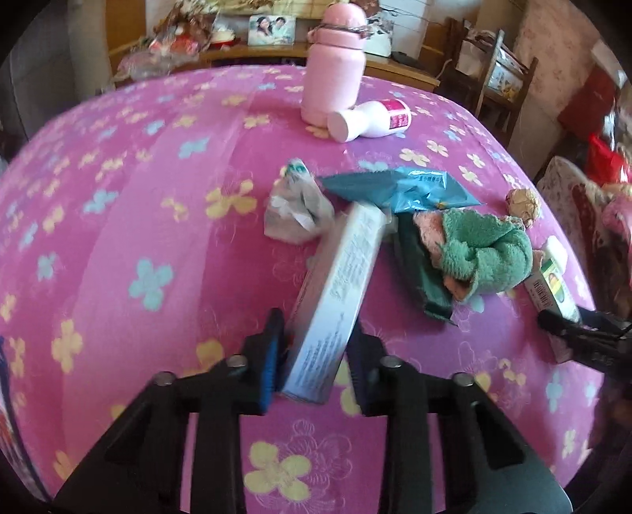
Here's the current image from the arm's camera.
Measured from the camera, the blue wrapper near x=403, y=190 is 5 inches away.
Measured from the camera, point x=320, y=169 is 9 inches away.
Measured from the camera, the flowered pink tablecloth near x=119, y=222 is 6 inches away.
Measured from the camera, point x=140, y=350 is 5 inches away.
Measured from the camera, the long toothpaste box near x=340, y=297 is 4 inches away.
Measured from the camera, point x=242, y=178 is 8 inches away.
